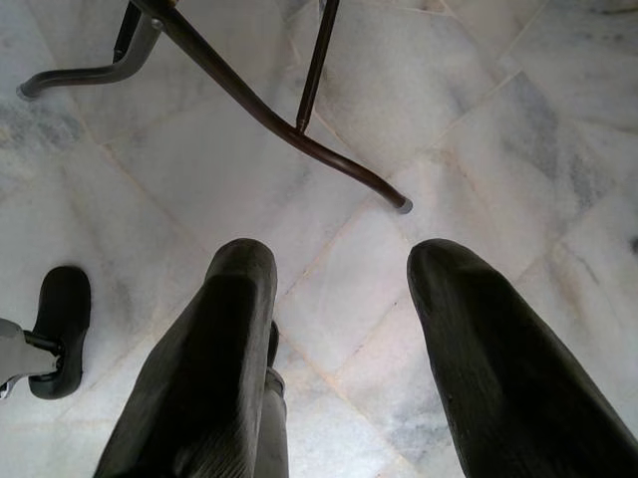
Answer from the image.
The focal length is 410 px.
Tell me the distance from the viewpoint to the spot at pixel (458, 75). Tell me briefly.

Approximately 697 millimeters.

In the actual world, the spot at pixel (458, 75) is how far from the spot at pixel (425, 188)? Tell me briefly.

Best guess: 210 millimeters.

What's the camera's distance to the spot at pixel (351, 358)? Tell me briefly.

655 millimeters.

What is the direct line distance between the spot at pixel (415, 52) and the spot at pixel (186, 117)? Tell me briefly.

Roughly 403 millimeters in a straight line.

